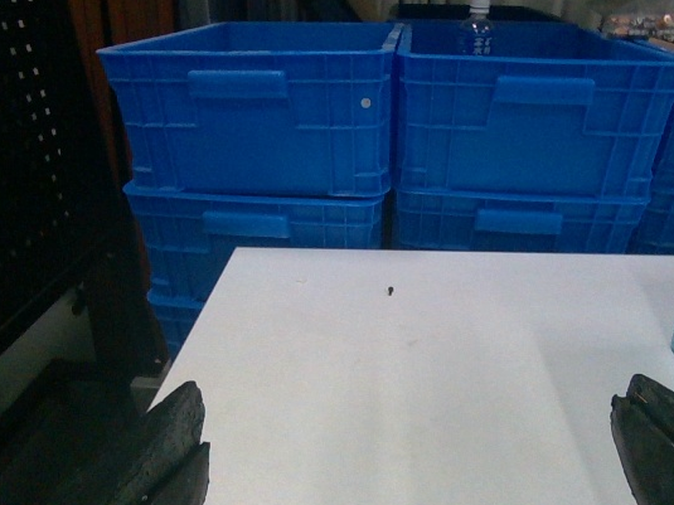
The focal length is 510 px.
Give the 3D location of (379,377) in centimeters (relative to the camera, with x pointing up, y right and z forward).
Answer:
(-10.3, 3.6, 41.5)

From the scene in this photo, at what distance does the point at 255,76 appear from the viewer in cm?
52.6

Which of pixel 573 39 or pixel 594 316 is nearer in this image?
pixel 594 316

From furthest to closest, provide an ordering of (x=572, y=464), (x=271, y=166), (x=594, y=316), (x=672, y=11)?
(x=672, y=11)
(x=271, y=166)
(x=594, y=316)
(x=572, y=464)

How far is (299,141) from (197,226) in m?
0.169

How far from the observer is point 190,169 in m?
0.603

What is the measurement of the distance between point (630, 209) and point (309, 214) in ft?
1.266

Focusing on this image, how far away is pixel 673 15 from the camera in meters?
0.720

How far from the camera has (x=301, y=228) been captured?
608mm

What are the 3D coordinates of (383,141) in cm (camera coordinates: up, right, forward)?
(12.6, 5.4, 58.3)

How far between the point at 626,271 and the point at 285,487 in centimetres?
43.1

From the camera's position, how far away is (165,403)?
0.297ft

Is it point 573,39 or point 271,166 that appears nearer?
point 271,166

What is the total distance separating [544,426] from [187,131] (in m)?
0.467

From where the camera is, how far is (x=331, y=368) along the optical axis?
0.427 metres

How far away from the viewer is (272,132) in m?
0.565

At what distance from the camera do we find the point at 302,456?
0.347 meters

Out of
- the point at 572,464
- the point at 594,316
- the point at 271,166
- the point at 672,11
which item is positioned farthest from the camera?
the point at 672,11

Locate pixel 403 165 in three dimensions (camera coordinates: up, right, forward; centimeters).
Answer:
(10.4, 8.0, 60.9)

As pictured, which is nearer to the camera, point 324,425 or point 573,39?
point 324,425

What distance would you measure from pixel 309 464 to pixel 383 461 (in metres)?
0.050

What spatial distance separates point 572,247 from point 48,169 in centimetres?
85.2

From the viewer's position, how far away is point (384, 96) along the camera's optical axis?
1.820 feet
